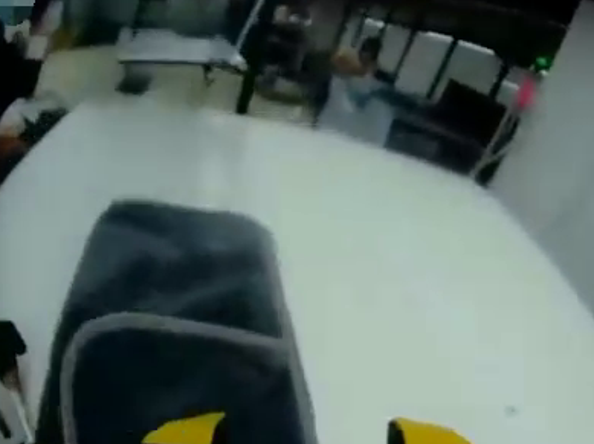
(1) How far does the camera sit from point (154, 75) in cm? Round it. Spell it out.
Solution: three hundred nineteen centimetres
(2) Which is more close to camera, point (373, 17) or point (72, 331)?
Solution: point (72, 331)
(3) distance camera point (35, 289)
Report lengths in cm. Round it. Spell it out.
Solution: twenty-one centimetres
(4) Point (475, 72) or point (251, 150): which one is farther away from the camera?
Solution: point (475, 72)
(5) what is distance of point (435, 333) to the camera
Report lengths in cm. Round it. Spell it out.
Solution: thirty-two centimetres
